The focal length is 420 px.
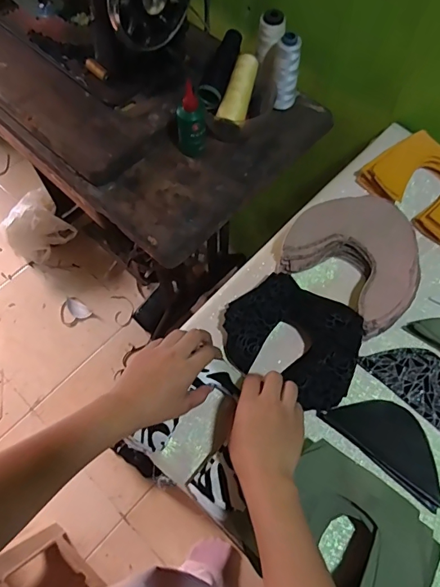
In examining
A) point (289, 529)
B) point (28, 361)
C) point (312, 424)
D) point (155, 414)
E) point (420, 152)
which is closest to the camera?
point (289, 529)

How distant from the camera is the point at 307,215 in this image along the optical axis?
21.95 inches

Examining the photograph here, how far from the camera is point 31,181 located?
151.7 centimetres

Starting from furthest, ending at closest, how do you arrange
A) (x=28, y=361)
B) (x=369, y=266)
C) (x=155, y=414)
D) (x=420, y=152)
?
(x=28, y=361) > (x=420, y=152) > (x=369, y=266) > (x=155, y=414)

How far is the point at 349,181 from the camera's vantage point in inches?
24.34

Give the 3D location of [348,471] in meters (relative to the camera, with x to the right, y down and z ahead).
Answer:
(0.128, 0.176, 0.418)

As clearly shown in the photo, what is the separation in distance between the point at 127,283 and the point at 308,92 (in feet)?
2.69

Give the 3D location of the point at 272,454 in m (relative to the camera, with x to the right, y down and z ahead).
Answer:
(0.050, 0.152, 0.396)

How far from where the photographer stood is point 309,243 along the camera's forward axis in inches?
21.54

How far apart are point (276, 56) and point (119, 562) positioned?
3.745 ft

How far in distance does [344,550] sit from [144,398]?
10.18 inches

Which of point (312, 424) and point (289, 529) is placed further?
point (312, 424)

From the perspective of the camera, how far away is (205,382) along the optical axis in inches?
19.04

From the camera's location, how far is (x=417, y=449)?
1.524ft

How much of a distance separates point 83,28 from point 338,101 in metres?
0.47

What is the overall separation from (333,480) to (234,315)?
0.21 metres

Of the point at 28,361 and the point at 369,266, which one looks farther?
the point at 28,361

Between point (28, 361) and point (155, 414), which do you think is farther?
point (28, 361)

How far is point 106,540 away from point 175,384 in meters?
0.84

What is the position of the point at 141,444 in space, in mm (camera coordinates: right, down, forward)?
(-85, 164, 457)

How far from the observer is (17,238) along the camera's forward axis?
128.2 cm

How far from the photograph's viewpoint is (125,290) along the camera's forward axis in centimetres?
132.8

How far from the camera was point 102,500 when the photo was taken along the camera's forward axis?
1.09 meters
